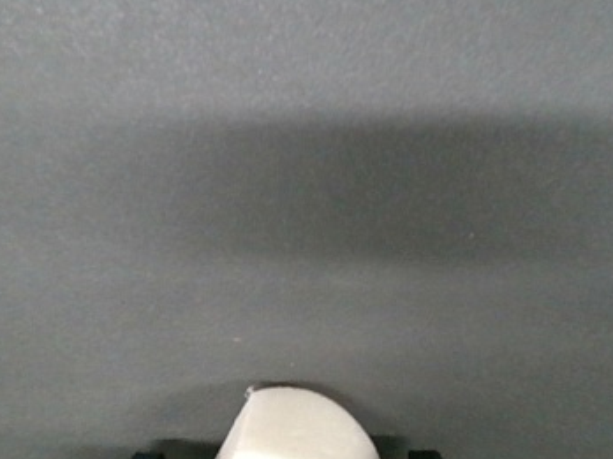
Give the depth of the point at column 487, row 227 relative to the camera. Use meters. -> 0.147
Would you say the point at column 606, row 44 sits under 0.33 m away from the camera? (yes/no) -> yes
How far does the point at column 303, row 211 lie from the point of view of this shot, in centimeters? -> 14.7
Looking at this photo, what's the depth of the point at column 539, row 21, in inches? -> 5.4
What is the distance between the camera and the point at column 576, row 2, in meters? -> 0.136
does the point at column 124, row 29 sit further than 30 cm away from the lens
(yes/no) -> no
